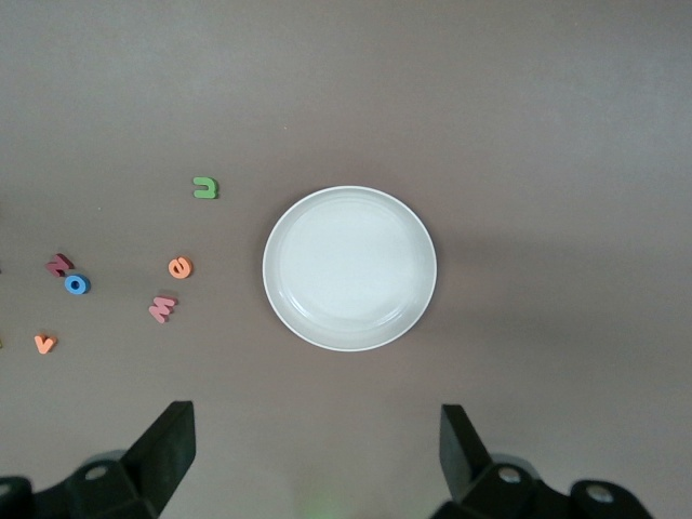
Tell me the distance between the camera and the beige plate at (349, 269). Use a full sentence.
The beige plate at (349, 269) sits 49.7 centimetres from the camera.
The spot at pixel (572, 78) and the spot at pixel (98, 358): which of them is farther from the lens? Use a full sentence.
Looking at the spot at pixel (572, 78) and the spot at pixel (98, 358), the one further back is the spot at pixel (98, 358).
What is the true 3D distance from the spot at pixel (72, 193) to the beige plate at (349, 269)? Use a full sentence.
In the real scene, the spot at pixel (72, 193) and the beige plate at (349, 269) are separated by 33.4 centimetres, point to point.
